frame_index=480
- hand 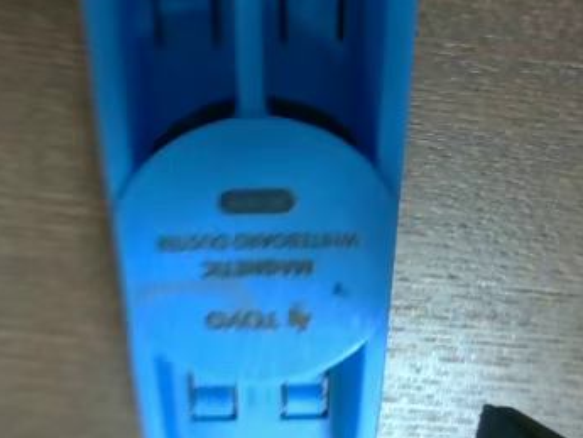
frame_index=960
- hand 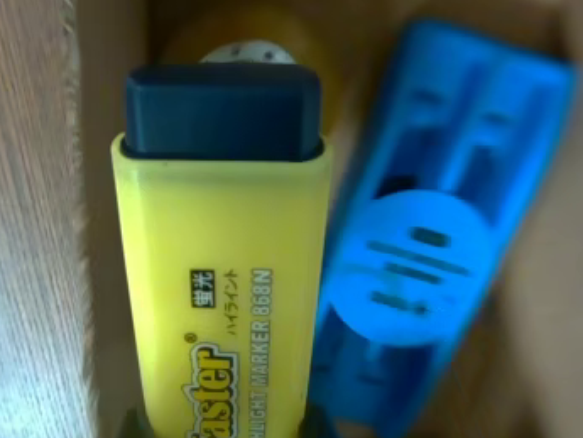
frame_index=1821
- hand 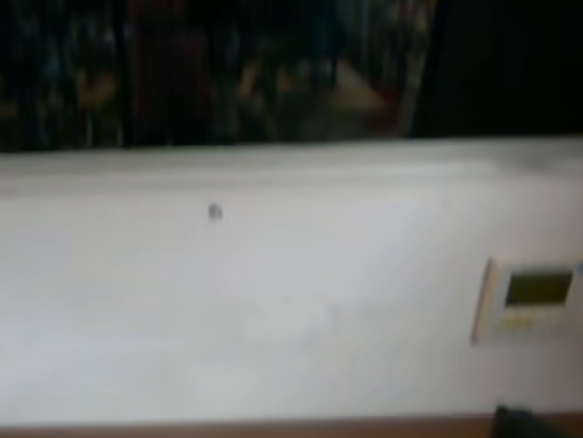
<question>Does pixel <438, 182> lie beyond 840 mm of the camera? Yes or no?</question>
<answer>No</answer>
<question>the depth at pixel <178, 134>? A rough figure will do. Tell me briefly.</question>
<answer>Roughly 650 mm from the viewpoint.</answer>
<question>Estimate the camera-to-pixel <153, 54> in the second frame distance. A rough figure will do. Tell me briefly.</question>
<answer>171 mm, roughly.</answer>
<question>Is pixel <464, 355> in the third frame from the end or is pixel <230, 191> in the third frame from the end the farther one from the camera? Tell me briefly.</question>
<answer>Pixel <464, 355> in the third frame from the end is further.</answer>
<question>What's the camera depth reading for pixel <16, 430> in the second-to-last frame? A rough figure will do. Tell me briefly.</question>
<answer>About 213 mm.</answer>
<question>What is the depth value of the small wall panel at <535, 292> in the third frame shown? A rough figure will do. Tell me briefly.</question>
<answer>Looks like 751 mm.</answer>
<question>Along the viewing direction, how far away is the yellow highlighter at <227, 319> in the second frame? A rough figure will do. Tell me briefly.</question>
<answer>Estimated at 73 mm.</answer>
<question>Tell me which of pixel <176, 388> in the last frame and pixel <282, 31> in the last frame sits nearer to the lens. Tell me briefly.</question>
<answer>The closer one is pixel <282, 31> in the last frame.</answer>
